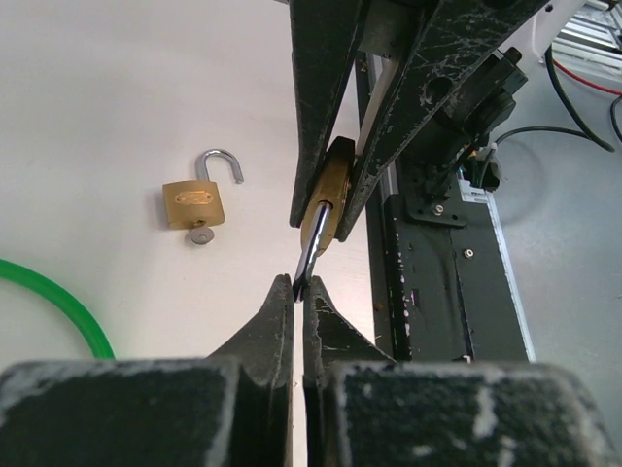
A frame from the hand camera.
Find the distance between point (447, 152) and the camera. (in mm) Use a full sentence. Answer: Point (447, 152) sits 441 mm from the camera.
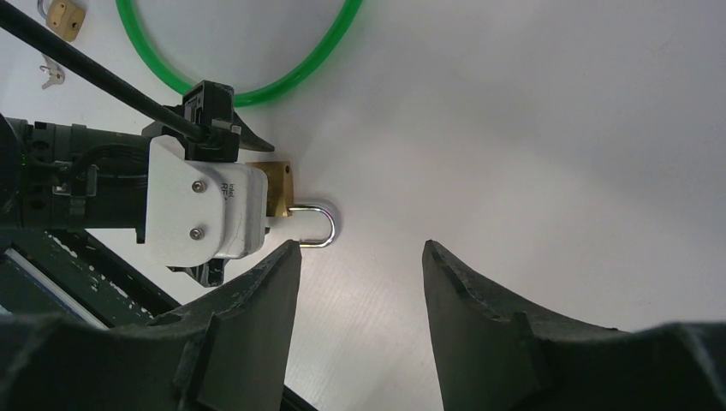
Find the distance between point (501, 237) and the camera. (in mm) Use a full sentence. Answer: Point (501, 237) sits 278 mm from the camera.
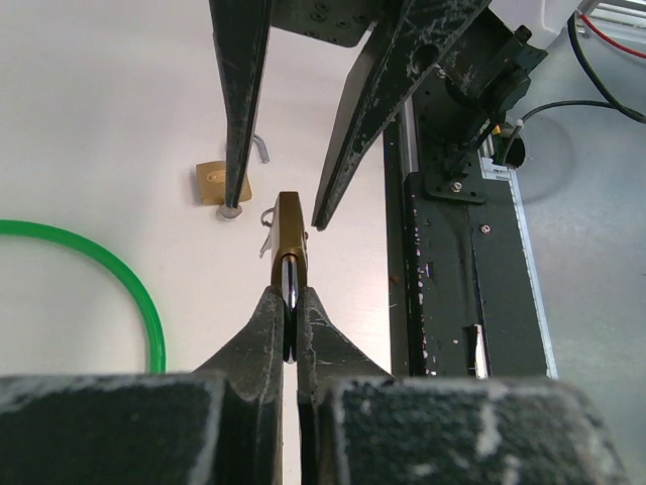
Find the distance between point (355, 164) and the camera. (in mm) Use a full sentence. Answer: Point (355, 164) sits 159 mm from the camera.
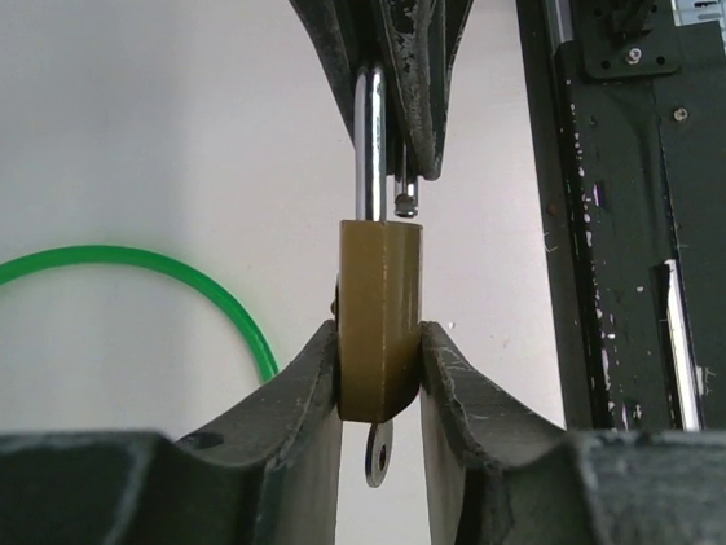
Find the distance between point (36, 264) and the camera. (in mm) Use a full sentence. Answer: Point (36, 264) sits 393 mm from the camera.
